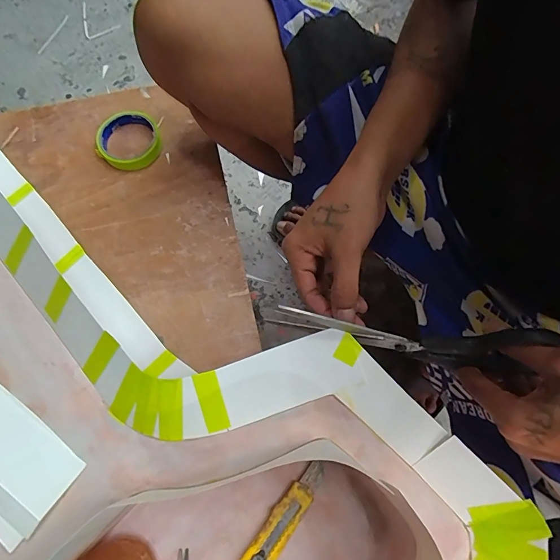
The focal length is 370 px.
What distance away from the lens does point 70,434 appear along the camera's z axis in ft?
0.928

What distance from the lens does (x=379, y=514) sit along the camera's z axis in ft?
1.097

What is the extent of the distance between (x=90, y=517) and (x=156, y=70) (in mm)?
426

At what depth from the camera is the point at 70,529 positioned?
0.255 metres

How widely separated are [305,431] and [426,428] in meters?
0.091

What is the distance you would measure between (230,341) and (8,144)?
17.19 inches

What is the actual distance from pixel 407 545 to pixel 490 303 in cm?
21.5

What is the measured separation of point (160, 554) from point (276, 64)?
47.2 centimetres

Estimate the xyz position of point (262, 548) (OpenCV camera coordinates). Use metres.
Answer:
(-0.015, 0.231, 0.317)

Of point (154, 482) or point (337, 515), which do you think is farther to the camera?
point (337, 515)

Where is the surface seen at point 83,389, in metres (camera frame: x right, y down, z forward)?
(-0.158, 0.088, 0.296)

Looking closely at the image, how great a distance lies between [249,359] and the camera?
0.288 meters

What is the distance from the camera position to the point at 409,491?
274 mm

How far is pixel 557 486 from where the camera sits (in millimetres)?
305

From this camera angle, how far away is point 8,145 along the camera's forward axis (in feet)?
1.739

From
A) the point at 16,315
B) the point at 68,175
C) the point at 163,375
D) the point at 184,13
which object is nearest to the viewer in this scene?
the point at 16,315

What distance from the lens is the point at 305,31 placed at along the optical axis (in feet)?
1.185

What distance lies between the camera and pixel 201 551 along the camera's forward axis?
32.2 cm

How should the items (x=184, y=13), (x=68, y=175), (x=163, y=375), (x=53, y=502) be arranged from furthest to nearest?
1. (x=68, y=175)
2. (x=163, y=375)
3. (x=184, y=13)
4. (x=53, y=502)

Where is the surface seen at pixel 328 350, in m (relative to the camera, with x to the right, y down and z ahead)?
(0.039, 0.057, 0.298)

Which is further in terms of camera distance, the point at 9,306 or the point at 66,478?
the point at 9,306

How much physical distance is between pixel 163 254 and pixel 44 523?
302 millimetres

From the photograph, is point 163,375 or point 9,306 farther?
point 163,375
